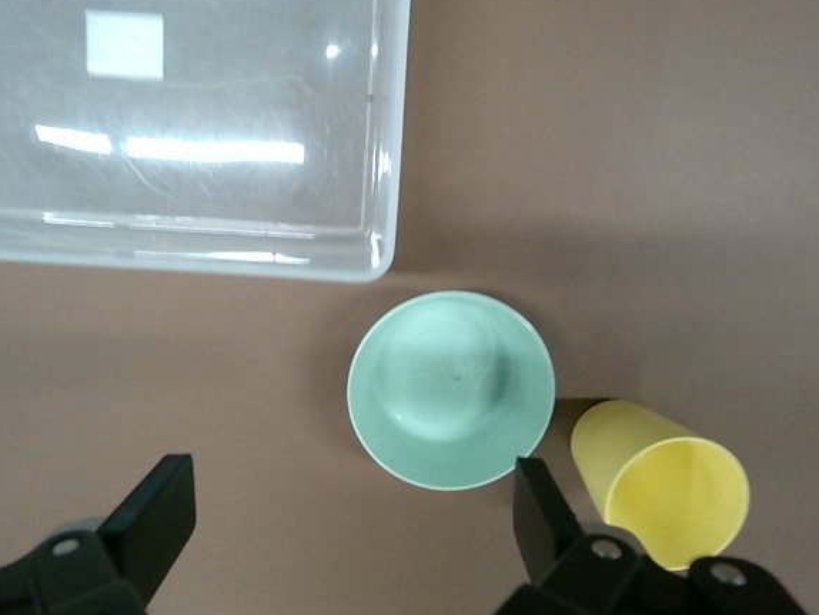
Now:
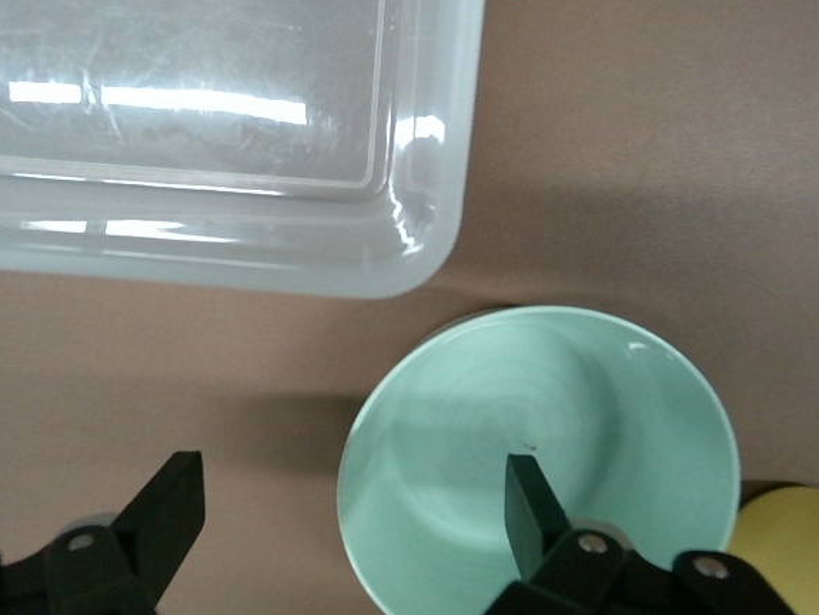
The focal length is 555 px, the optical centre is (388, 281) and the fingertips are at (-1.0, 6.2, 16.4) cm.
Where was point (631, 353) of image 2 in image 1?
[507, 322]
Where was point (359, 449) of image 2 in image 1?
[357, 375]
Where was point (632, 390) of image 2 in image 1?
[511, 344]
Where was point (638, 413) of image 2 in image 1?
[515, 358]
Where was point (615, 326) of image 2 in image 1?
[495, 305]
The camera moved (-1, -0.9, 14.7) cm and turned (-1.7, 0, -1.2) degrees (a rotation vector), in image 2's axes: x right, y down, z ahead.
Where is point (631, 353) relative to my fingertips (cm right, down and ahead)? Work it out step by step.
Match in image 1: (507, 322)
Lens distortion: small
With the camera's turn undone = (507, 322) rotated by (1.7, 0, 1.2) degrees = (506, 308)
Shift in x = 506 - 631 = -125 px
Pixels from centre = 506 - 388 = 118 px
Depth = (focal length * move right - pixels from centre * move ahead) / shift = (555 * (-1) - 118 * 14.7) / (-125) = (-555 - 1734.6) / (-125) = -2289.6 / (-125) = 18.3 cm
Right of the camera = (x - centre x) * depth / focal length = (631 - 388) * 18.3 / 555 = 8.0 cm
Down from the camera = (y - centre y) * depth / focal length = (353 - 281) * 18.3 / 555 = 2.4 cm
From the fingertips = (right, down, depth) - fingertips = (8.0, 2.4, 18.3) - (-1.0, 6.2, 16.4) = (9.0, -3.8, 1.9) cm
Is that point where the fingertips would close? no
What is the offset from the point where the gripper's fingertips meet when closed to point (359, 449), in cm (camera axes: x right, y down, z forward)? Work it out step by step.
Match in image 1: (357, 375)
Lens distortion: small
With the camera's turn undone = (357, 375) rotated by (1.7, 0, 1.2) degrees = (355, 357)
Shift in y = 357 - 449 = -92 px
Pixels from centre = 357 - 281 = 76 px
Depth = (focal length * move down - pixels from centre * move ahead) / shift = (555 * (-0.9) - 76 * 14.7) / (-92) = (-499.5 - 1117.2) / (-92) = -1616.7 / (-92) = 17.6 cm
Right of the camera = (x - centre x) * depth / focal length = (359 - 388) * 17.6 / 555 = -0.9 cm
Down from the camera = (y - centre y) * depth / focal length = (449 - 281) * 17.6 / 555 = 5.3 cm
From the fingertips = (right, down, depth) - fingertips = (-0.9, 5.3, 17.6) - (-1.0, 6.2, 16.4) = (0.1, -0.9, 1.2) cm
Is that point where the fingertips would close? maybe
